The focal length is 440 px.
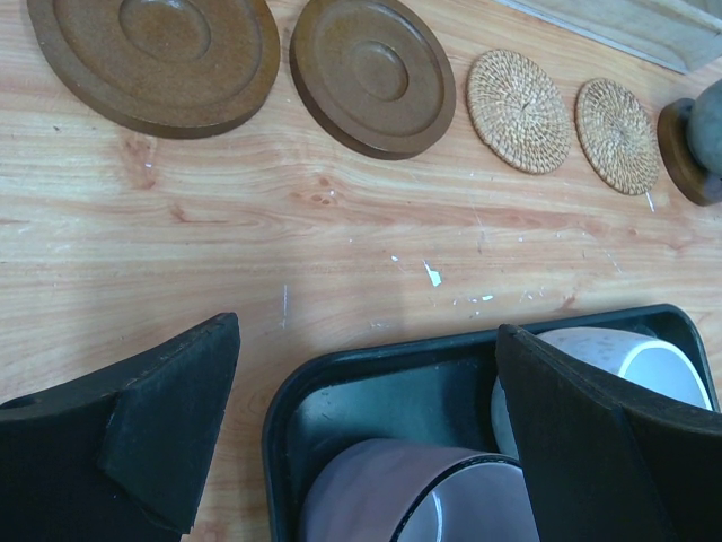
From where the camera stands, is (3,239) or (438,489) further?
(438,489)

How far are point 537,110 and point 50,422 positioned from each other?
0.349 metres

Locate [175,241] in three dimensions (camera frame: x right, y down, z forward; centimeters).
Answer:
(-8.9, -1.6, 20.2)

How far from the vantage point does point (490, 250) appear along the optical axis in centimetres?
28.8

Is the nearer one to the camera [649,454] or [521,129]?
[649,454]

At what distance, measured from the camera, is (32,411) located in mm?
65

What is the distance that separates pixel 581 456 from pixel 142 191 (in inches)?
7.81

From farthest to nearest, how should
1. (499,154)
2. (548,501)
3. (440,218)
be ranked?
(499,154), (440,218), (548,501)

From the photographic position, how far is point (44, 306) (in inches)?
6.87

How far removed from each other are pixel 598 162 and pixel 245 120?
282 millimetres

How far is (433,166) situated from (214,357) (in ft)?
0.653

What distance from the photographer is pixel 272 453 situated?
184mm

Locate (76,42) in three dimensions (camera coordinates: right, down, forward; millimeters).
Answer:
(-127, -102, 190)

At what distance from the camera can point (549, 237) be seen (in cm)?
31.8

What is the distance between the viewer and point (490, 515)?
7.78 inches

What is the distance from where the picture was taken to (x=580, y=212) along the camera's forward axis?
1.111 feet

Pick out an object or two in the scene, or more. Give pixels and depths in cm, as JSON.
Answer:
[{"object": "purple-grey cup", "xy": [384, 497], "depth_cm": 14.9}]

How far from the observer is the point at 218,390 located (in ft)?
0.430
